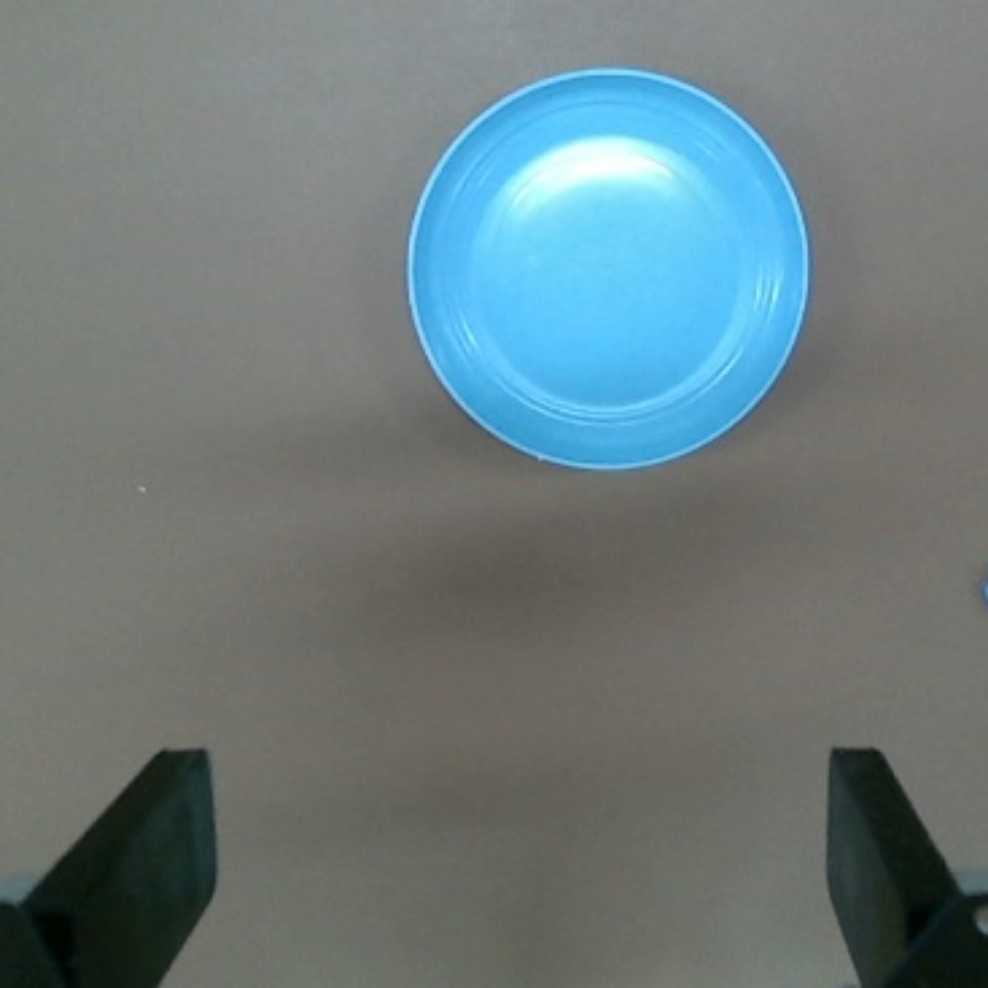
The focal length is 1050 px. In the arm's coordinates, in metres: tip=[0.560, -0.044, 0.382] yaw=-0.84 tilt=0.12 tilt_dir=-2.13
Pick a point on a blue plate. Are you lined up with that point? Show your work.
Blue plate: pixel (609, 246)
Spot straight below the gripper: (543, 347)
Error right in the picture ≈ 0.035 m
Error up in the picture ≈ 0.051 m
Picture right, in the arm's axes = (cos(yaw), sin(yaw)) = (cos(-0.84), sin(-0.84)) = (0.667, -0.745)
Picture up, in the arm's axes = (-sin(yaw), cos(yaw)) = (0.745, 0.667)
Move = error right × picture right + error up × picture up = 0.035 × (0.667, -0.745) + 0.051 × (0.745, 0.667) = (0.061, 0.008) m
Goal = tip + move = (0.560, -0.044) + (0.061, 0.008) = (0.621, -0.036) m
Length of the move = √(0.061² + 0.008²) = 0.062 m
Lined up (within 0.02 m)? 0.062 ≥ 0.02, so no
